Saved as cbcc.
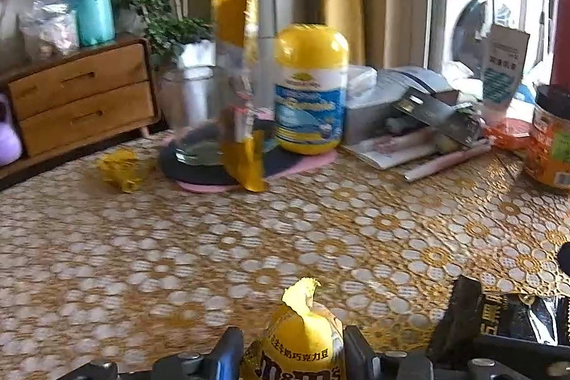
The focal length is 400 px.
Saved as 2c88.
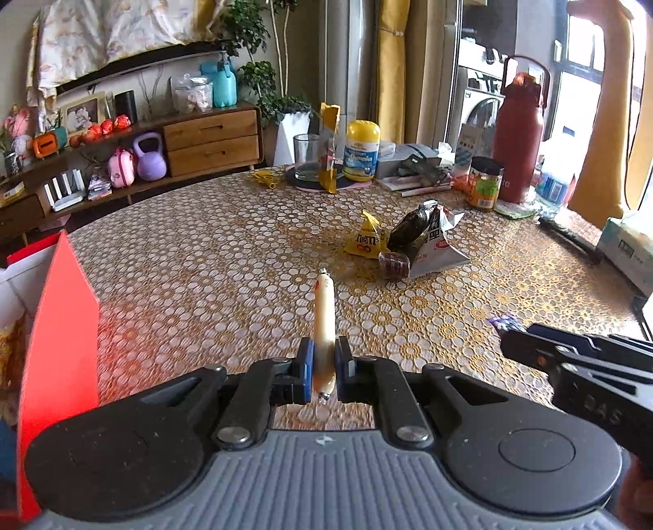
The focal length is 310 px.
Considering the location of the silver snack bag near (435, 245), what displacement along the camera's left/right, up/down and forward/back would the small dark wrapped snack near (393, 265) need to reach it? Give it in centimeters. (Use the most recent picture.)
5.0 to the right, 2.2 up and 0.6 forward
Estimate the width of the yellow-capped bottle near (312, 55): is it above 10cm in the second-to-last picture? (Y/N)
N
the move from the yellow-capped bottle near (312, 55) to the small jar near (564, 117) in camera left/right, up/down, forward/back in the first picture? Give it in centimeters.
20.4 to the right, 4.5 down and 3.0 back
